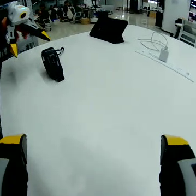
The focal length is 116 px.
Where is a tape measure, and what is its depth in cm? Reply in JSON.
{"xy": [53, 64], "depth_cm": 32.8}
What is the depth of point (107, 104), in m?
0.273
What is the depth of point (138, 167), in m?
0.151
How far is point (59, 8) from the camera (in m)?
4.947
